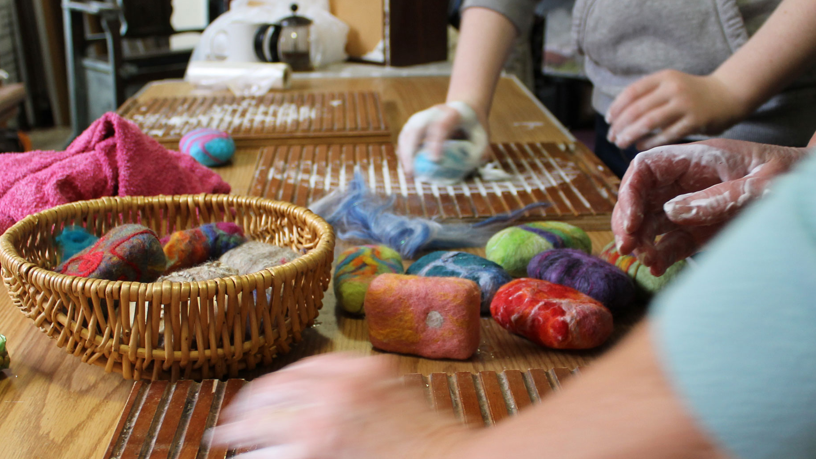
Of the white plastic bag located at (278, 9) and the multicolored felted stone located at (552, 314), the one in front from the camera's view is the multicolored felted stone.
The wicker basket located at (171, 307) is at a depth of 65.9 centimetres.
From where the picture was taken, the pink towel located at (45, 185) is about 89.5 centimetres away.
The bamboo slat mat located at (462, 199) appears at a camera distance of 105.0 centimetres.
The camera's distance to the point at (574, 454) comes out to 43.2 centimetres.
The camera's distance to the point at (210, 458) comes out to 60.8 centimetres.
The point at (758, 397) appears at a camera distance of 39.7 centimetres.
